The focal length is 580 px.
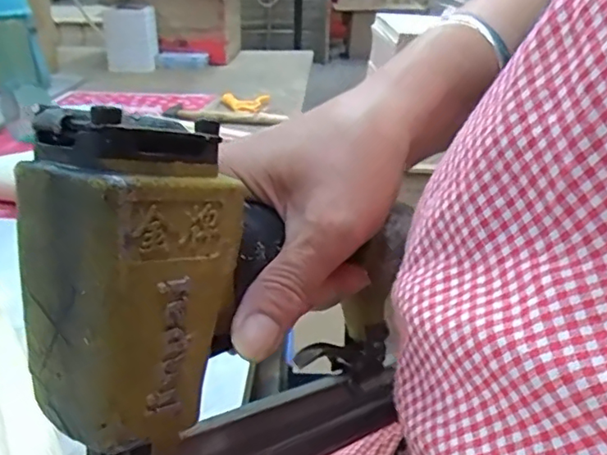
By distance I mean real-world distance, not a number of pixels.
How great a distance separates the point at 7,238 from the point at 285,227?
504 millimetres

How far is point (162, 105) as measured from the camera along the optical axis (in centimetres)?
123.3

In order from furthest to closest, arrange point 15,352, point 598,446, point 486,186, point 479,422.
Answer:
point 15,352
point 486,186
point 479,422
point 598,446

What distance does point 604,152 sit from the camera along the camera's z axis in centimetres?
13.5

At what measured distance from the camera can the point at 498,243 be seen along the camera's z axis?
0.524 ft

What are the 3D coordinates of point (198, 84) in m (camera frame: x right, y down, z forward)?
(-0.282, -0.381, 1.541)

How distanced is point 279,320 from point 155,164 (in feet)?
0.256

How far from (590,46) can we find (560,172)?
0.097 ft

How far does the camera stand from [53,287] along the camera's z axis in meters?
0.167

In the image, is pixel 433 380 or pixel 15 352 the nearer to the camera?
pixel 433 380

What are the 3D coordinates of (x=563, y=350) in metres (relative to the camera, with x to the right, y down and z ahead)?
(0.055, 0.026, 0.125)

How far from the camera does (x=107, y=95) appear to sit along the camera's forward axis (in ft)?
4.182

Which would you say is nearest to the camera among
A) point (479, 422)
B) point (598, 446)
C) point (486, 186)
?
point (598, 446)

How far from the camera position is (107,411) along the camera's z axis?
0.541 ft

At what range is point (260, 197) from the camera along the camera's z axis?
22.9 centimetres

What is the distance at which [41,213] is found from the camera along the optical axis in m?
0.167

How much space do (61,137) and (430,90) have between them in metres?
0.157

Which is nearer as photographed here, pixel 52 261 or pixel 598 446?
pixel 598 446

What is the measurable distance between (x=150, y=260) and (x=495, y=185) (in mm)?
99

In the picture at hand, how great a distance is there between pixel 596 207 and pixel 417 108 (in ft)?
0.403

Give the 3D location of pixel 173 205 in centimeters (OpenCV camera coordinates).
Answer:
(-3.8, -0.6, 16.8)

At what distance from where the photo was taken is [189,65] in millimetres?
1585
